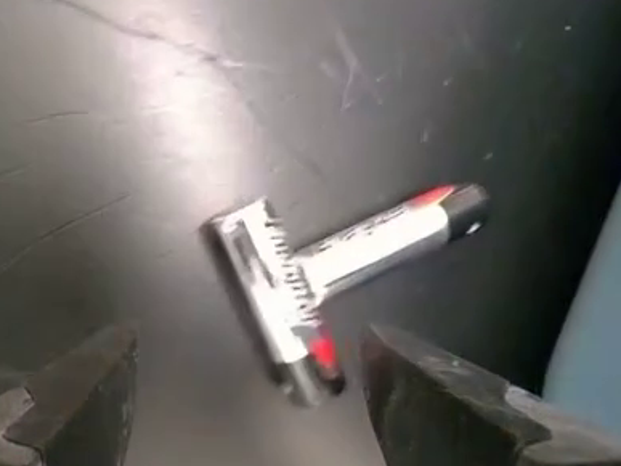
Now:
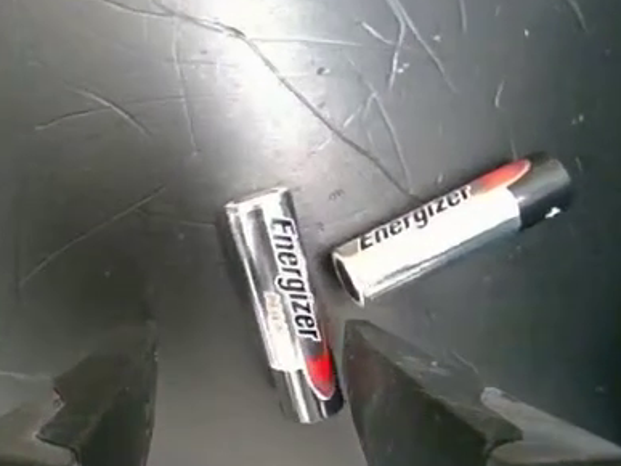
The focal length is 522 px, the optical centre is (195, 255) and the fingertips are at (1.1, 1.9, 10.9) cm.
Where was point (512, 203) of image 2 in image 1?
[443, 217]
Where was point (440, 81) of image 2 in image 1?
[380, 116]
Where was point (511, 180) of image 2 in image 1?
[440, 199]
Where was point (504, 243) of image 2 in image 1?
[433, 253]
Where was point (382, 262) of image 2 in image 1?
[334, 265]
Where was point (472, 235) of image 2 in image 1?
[408, 243]
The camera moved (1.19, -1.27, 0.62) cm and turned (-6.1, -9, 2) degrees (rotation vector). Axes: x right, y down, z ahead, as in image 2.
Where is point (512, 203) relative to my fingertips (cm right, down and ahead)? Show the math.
Match in image 1: (443, 217)
Lens distortion: small
Without the rotation = (443, 217) rotated by (6.1, 9, -2) degrees = (555, 143)
Parallax in y = 143 - 203 = -60 px
Pixels from centre = 143 - 255 = -112 px
Depth = (focal length × move down - pixels from centre × move ahead) / parallax = (522 × (-1.27) - (-112) × 0.62) / (-60) = (-662.94 - (-69.44)) / (-60) = -593.5 / (-60) = 9.9 cm
Right of the camera = (x - centre x) × depth / focal length = (512 - 195) × 9.9 / 522 = 6.0 cm
Down from the camera = (y - centre y) × depth / focal length = (203 - 255) × 9.9 / 522 = -1.0 cm
Offset = (right, down, depth) - fingertips = (6.0, -1.0, 9.9) - (1.1, 1.9, 10.9) = (4.9, -2.9, -1.0) cm
Between the fingers? no
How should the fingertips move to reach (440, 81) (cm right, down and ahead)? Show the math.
Match in image 1: (380, 116)
Lens distortion: small
Without the rotation = (380, 116) rotated by (6.1, 9, -2) degrees = (481, 33)
Parallax in y = 33 - 81 = -48 px
Pixels from centre = 33 - 255 = -222 px
Depth = (focal length × move down - pixels from centre × move ahead) / parallax = (522 × (-1.27) - (-222) × 0.62) / (-48) = (-662.94 - (-137.64)) / (-48) = -525.3 / (-48) = 10.9 cm
Right of the camera = (x - centre x) × depth / focal length = (440 - 195) × 10.9 / 522 = 5.1 cm
Down from the camera = (y - centre y) × depth / focal length = (81 - 255) × 10.9 / 522 = -3.6 cm
Offset = (right, down, depth) - fingertips = (5.1, -3.6, 10.9) - (1.1, 1.9, 10.9) = (4.0, -5.5, 0.0) cm
Between the fingers? no
